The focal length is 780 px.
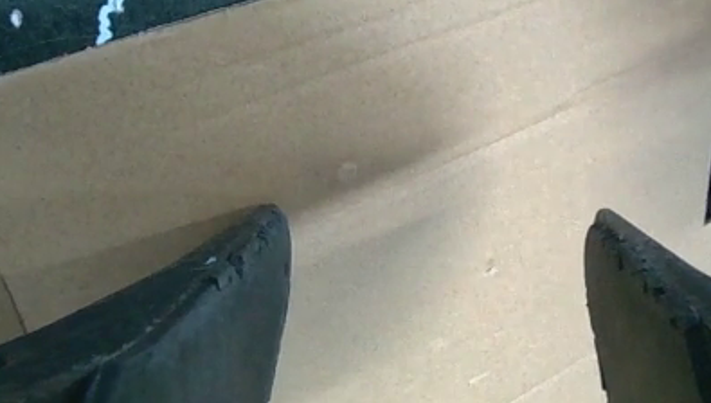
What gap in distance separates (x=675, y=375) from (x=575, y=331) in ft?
0.443

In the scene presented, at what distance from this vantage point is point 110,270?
0.142m

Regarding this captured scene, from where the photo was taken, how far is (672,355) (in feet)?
0.303

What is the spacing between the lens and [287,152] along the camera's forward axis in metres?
0.148

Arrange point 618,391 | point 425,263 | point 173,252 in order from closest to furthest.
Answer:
point 618,391
point 173,252
point 425,263

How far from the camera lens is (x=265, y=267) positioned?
13.8cm

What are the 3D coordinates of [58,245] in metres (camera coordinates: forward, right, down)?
(0.135, -0.048, 0.007)

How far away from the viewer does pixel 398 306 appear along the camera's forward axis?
182 millimetres

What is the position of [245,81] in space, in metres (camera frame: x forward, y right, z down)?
(0.137, -0.019, -0.021)

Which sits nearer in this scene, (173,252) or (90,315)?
(90,315)

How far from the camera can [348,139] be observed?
153mm

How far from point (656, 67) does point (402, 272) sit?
0.083 meters

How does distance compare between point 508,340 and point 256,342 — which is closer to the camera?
point 256,342

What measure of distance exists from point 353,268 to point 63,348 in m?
0.089

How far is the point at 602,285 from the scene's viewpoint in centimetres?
13.4

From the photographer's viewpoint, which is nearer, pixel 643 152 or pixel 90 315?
pixel 90 315

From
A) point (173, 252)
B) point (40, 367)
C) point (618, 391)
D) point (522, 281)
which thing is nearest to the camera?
point (40, 367)

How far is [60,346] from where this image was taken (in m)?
0.088

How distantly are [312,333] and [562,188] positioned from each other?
0.233ft

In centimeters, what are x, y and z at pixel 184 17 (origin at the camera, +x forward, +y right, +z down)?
(12.6, -2.7, -3.0)

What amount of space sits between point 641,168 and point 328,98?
101mm

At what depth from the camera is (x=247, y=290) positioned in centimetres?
12.6

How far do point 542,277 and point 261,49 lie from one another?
0.106 meters
